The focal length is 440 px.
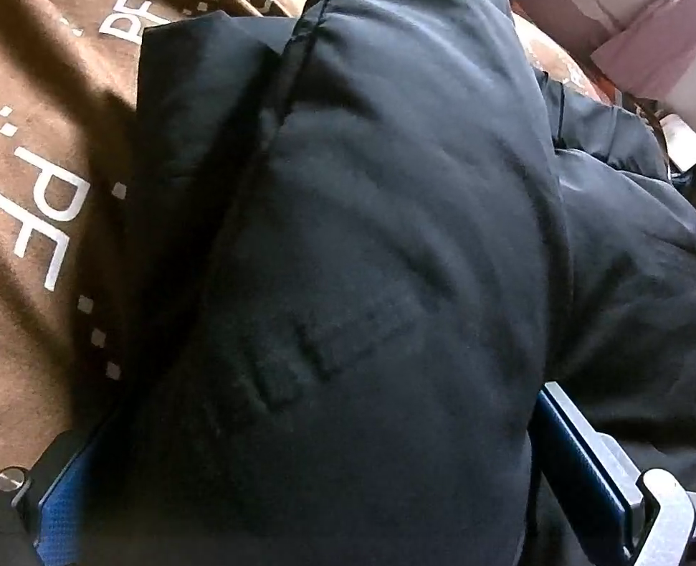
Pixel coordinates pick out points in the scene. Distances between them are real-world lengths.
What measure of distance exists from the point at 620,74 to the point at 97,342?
145.2 centimetres

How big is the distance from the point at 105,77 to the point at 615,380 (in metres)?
0.19

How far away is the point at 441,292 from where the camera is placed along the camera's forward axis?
72mm

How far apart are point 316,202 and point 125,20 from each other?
134mm

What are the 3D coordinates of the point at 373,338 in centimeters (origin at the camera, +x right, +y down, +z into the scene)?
(0.4, 0.8, 6.6)

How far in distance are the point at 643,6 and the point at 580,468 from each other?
1.43 meters

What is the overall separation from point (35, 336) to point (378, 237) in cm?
7.7

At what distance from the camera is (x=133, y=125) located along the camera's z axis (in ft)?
0.38

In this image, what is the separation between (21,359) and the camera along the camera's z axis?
75mm

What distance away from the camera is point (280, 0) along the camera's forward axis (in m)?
0.18

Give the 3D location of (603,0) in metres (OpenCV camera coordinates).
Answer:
(0.736, -0.779, 0.892)

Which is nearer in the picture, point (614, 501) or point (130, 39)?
point (614, 501)

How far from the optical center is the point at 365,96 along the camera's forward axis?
0.08m

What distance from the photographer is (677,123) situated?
1206mm

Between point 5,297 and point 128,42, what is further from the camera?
point 128,42

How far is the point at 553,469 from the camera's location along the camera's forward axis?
88 millimetres

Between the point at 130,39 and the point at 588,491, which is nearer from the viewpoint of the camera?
the point at 588,491

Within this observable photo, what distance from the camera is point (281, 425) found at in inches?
2.42

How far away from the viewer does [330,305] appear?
6.6 centimetres

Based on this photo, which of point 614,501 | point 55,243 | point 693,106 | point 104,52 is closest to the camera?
point 614,501

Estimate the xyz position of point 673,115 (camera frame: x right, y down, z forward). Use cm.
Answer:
(123.5, -60.4, 122.6)

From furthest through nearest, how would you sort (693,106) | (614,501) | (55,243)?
(693,106) → (55,243) → (614,501)

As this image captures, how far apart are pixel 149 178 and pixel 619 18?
1412 millimetres
